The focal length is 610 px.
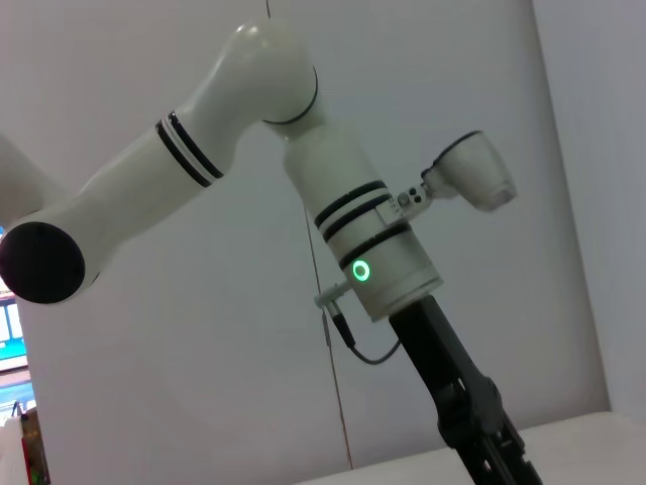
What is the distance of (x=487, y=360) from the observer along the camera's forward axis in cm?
80.6

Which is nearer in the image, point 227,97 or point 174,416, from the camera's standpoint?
point 227,97

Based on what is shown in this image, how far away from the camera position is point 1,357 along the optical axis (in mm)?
1959

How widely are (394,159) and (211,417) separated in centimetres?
39.8

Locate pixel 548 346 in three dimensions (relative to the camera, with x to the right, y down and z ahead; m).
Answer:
(0.290, 0.135, 0.815)

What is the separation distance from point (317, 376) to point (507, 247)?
0.979ft

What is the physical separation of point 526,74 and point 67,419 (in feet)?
2.353

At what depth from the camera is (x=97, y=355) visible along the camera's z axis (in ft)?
2.451

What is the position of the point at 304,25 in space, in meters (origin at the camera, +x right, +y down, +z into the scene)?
(-0.031, -0.270, 0.760)

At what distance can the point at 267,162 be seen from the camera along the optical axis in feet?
2.494

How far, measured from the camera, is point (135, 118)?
2.433ft

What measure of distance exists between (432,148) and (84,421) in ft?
1.797

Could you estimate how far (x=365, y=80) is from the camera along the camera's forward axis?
2.529 ft

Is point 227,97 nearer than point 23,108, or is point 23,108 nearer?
point 227,97

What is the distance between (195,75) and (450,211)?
14.24 inches

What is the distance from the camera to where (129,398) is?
0.753m

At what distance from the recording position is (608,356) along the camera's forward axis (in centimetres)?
79.2

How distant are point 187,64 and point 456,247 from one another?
0.407 metres

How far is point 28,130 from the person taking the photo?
0.730 metres

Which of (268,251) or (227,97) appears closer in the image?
(227,97)

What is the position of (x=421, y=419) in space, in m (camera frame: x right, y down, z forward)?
(0.119, 0.229, 0.800)
